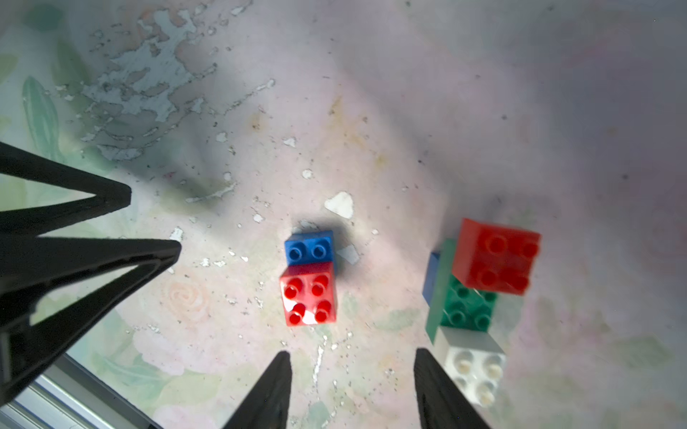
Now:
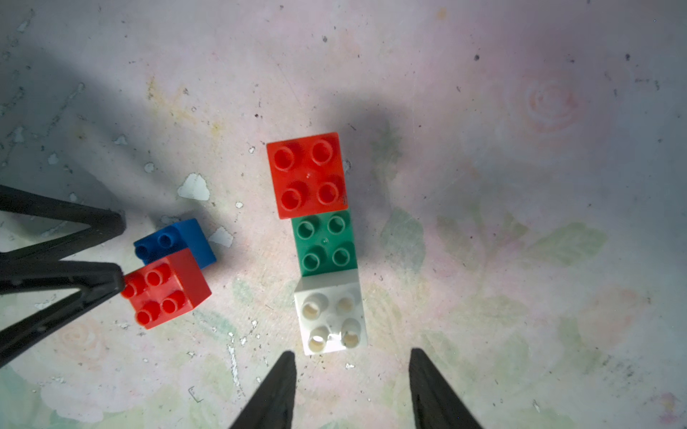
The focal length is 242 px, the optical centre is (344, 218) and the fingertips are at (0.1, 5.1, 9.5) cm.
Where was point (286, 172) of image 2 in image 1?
[495, 255]
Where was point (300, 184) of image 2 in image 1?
[501, 268]
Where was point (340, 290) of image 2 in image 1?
[487, 355]
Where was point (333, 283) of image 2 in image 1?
[481, 347]
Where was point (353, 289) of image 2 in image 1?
[497, 358]
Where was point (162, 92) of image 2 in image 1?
[344, 113]
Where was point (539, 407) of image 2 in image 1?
out of view
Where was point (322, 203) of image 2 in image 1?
[511, 289]
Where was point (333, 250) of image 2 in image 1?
[478, 314]
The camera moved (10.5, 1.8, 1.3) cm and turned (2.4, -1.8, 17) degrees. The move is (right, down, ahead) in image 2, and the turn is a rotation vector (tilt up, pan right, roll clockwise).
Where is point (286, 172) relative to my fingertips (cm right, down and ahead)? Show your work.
Same point in image 1: (495, 255)
Lens distortion: small
With the camera's turn undone = (495, 255) rotated by (-2.4, 1.8, -17) degrees = (512, 218)
Parallax in x = 512 - 286 = 226 px
Pixels from centre = 512 - 344 = 168 px
Depth = (focal length * move right - pixels from centre * move ahead) / parallax = (242 * 10.5 - 168 * 1.3) / 226 = (2541 - 218.4) / 226 = 2322.6 / 226 = 10.3 cm
Right of the camera = (x - centre x) * depth / focal length = (286 - 344) * 10.3 / 242 = -2.5 cm
Down from the camera = (y - centre y) * depth / focal length = (172 - 218) * 10.3 / 242 = -2.0 cm
From the fingertips = (right, down, depth) - fingertips = (-2.5, -2.0, 10.3) - (0.1, 5.1, 9.5) = (-2.6, -7.1, 0.8) cm
Between the fingers? no
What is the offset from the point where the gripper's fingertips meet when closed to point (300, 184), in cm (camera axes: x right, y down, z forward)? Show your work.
Same point in image 1: (501, 268)
Lens distortion: small
With the camera's turn undone = (501, 268) rotated by (-2.4, 1.8, -17) degrees = (522, 229)
Parallax in x = 522 - 300 = 222 px
Pixels from centre = 522 - 344 = 178 px
Depth = (focal length * move right - pixels from centre * move ahead) / parallax = (242 * 10.5 - 178 * 1.3) / 222 = (2541 - 231.4) / 222 = 2309.6 / 222 = 10.4 cm
Right of the camera = (x - centre x) * depth / focal length = (300 - 344) * 10.4 / 242 = -1.9 cm
Down from the camera = (y - centre y) * depth / focal length = (184 - 218) * 10.4 / 242 = -1.5 cm
From the fingertips = (right, down, depth) - fingertips = (-1.9, -1.5, 10.4) - (0.1, 5.1, 9.5) = (-2.0, -6.6, 0.9) cm
Between the fingers? no
